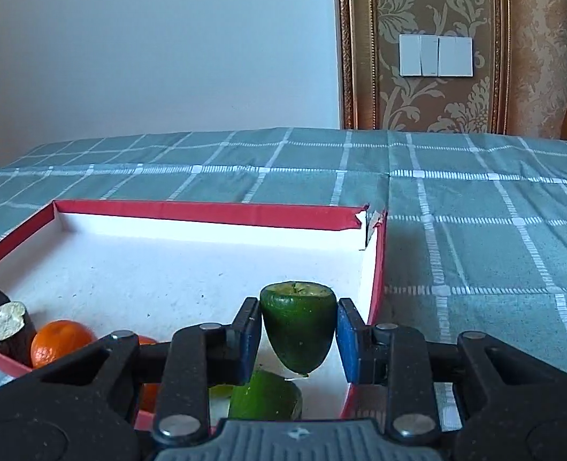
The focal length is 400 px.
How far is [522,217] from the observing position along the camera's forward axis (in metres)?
0.335

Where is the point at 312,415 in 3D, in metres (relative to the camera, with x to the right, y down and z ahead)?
(0.014, 0.093, 0.186)

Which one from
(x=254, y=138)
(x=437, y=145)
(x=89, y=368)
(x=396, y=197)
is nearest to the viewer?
(x=89, y=368)

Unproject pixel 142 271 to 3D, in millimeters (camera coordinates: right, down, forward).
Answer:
(-113, 33, 307)

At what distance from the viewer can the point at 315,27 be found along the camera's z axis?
0.756 meters

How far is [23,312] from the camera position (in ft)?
0.702

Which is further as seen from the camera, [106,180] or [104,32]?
[104,32]

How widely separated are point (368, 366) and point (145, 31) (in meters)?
0.882

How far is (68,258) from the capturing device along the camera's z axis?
330 mm

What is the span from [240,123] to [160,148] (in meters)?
0.304

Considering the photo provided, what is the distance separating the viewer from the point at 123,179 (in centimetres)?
49.8

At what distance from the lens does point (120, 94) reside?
0.832 m

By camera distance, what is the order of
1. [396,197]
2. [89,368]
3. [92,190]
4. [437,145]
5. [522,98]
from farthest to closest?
[522,98] → [437,145] → [92,190] → [396,197] → [89,368]

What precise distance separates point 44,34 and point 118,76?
0.239m

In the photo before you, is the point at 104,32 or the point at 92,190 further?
the point at 104,32

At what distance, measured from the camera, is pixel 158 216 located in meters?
0.342

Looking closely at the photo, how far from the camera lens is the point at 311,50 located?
0.781 metres

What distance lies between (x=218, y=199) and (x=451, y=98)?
0.634 meters

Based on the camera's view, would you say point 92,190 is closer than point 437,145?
Yes

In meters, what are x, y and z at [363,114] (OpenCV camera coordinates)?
(0.167, -0.242, 0.801)

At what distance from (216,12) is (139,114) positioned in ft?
0.960

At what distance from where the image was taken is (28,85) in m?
0.805

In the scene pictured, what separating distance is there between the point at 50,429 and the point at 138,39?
2.948 feet
